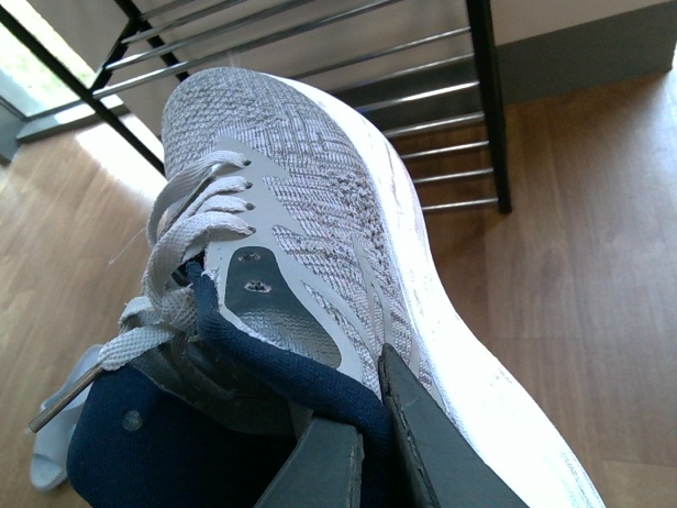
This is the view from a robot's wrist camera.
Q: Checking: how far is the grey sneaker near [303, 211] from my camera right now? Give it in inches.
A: 5.3 in.
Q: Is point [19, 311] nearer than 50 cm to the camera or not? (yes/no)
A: No.
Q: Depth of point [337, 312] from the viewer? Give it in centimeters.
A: 9.7 cm.
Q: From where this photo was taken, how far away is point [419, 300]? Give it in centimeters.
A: 14.2 cm.
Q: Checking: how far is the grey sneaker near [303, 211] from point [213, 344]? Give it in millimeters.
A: 61 mm.
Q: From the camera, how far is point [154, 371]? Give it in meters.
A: 0.118 m.
